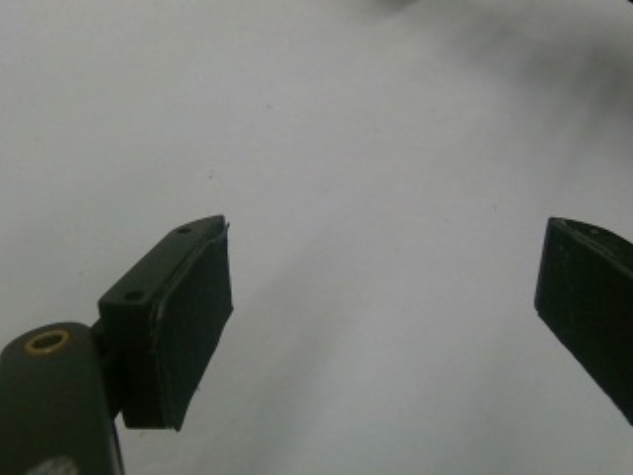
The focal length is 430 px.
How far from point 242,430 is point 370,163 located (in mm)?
149

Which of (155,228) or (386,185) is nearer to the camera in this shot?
(155,228)

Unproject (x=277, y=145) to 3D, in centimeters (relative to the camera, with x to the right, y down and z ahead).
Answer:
(-2.0, -4.9, 23.0)

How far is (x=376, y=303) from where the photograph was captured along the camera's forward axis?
0.189 metres

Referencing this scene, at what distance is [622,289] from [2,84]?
0.874 ft

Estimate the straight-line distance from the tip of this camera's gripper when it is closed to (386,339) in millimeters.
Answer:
82

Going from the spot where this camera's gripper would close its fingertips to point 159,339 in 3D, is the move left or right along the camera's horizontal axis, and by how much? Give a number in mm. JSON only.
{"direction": "left", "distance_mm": 41}

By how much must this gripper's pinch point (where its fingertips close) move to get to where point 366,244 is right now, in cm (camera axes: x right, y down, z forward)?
(0.8, 0.1, 9.5)

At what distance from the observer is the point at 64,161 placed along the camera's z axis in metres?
0.200

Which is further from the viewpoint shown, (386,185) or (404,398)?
(386,185)

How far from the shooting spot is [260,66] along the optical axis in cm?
26.4

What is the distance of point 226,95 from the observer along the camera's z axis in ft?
0.799

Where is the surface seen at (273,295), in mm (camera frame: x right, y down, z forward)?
(-18, 25, 182)

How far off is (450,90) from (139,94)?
19.5 cm

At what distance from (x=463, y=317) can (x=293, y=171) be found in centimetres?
11.0

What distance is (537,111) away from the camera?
29.6cm

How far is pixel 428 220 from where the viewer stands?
0.221 meters

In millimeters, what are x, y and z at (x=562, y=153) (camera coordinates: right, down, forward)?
(164, -56, 275)

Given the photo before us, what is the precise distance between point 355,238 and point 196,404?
100mm

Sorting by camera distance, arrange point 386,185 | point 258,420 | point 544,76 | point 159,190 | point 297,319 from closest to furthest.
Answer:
point 258,420
point 297,319
point 159,190
point 386,185
point 544,76

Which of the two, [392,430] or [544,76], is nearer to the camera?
[392,430]

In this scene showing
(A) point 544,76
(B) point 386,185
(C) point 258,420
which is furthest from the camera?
(A) point 544,76

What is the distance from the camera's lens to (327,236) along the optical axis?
0.204 meters

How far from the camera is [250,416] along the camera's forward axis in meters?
0.154

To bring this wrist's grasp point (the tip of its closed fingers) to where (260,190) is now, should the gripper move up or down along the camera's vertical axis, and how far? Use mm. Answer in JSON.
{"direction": "up", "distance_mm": 25}

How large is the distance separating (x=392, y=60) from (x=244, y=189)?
0.516ft

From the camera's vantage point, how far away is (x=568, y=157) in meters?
0.274
